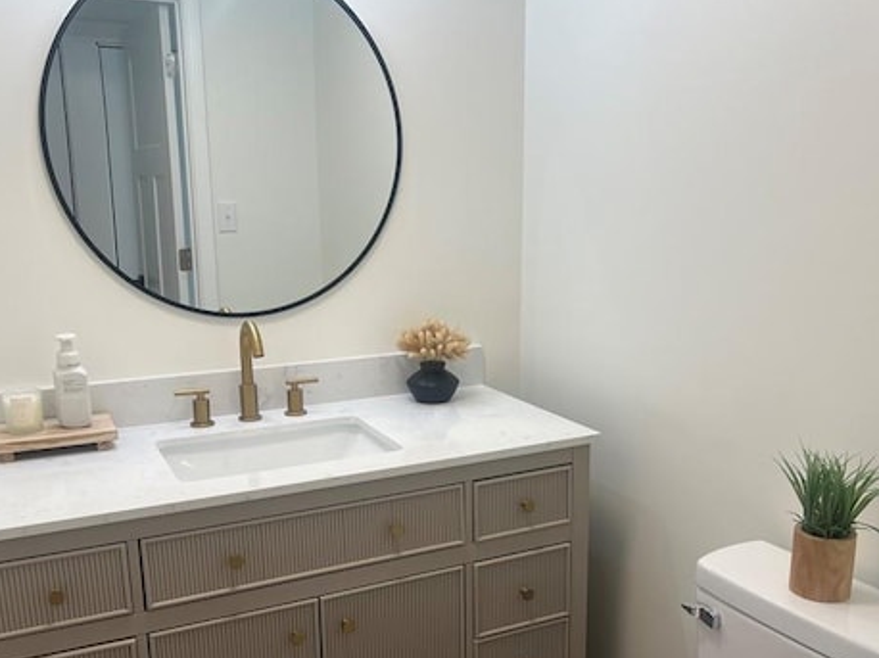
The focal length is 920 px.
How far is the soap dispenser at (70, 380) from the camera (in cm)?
178.9
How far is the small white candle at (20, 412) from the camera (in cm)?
176.1
